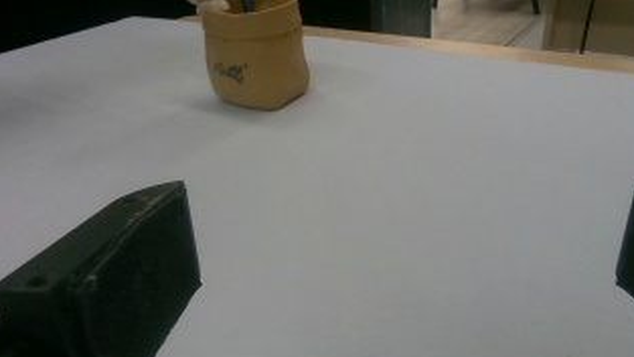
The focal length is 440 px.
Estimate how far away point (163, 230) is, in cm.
8.0
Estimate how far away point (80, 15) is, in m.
1.006
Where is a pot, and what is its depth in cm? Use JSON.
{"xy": [254, 49], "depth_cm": 33.6}
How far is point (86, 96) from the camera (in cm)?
42.3
